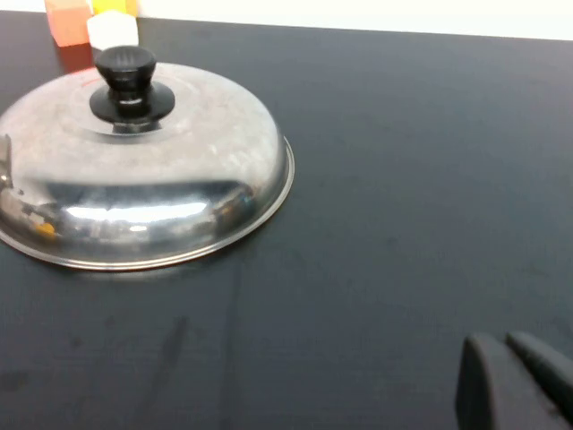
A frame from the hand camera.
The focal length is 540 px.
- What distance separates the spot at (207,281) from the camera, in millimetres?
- 318 mm
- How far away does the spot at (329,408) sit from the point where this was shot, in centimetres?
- 26 cm
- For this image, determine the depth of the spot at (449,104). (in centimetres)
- 50 cm
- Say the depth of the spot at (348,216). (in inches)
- 15 in
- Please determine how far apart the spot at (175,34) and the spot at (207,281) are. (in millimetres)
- 370 mm
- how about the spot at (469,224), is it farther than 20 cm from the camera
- yes
